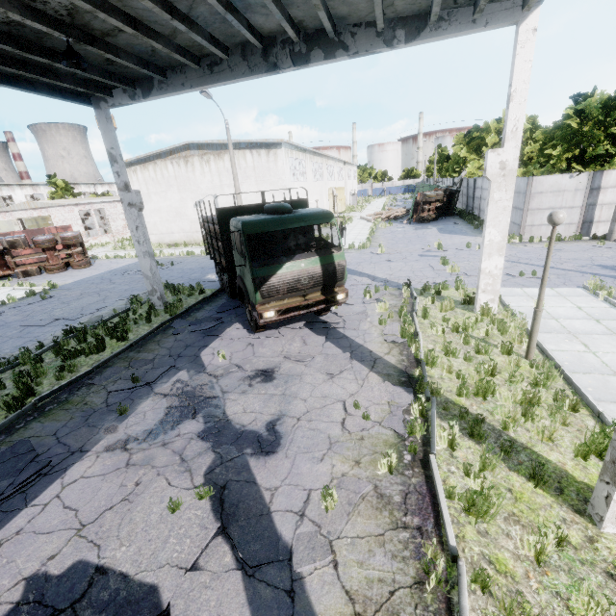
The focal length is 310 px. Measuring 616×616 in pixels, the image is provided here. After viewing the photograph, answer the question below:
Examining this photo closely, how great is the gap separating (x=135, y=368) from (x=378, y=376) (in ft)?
22.2

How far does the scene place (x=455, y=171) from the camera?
47875 mm

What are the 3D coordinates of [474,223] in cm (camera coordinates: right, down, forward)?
(1458, -735, 2689)

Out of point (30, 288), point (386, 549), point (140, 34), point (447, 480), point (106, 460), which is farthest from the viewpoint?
point (30, 288)

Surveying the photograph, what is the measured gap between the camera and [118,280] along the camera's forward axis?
63.5 feet

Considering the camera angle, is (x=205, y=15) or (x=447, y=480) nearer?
(x=447, y=480)

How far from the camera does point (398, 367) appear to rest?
25.2 feet

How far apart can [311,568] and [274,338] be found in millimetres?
6361

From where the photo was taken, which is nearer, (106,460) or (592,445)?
(592,445)

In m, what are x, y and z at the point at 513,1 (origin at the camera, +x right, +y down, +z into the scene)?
(4.82, -7.20, 7.23)

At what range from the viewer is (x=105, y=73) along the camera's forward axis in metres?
9.17

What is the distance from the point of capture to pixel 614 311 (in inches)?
371

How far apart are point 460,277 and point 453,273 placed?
6.44ft

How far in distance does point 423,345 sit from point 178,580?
718cm

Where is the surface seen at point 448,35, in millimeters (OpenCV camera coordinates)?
(3533, -6883, 7770)

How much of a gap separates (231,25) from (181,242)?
25.5m

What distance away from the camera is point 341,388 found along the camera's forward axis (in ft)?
23.3

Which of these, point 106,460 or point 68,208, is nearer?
point 106,460

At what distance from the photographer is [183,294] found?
15.2m

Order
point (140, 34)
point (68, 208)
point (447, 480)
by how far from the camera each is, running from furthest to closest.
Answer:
1. point (68, 208)
2. point (140, 34)
3. point (447, 480)

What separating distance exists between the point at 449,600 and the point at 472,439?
101 inches

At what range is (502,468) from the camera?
14.8 ft

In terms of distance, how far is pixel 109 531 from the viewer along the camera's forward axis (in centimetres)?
446
